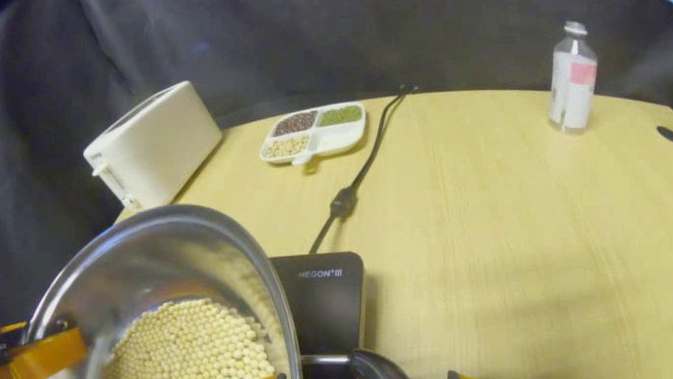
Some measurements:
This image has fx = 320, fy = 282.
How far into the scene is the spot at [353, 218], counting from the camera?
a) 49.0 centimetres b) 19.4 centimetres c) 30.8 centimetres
c
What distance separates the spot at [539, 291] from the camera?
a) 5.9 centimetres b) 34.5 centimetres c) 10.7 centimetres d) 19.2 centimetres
d
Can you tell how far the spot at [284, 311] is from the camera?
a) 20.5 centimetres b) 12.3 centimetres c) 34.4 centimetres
b
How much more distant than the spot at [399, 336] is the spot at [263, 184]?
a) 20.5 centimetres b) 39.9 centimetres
a
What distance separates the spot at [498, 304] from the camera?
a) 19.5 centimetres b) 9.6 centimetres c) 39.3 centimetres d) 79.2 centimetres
a
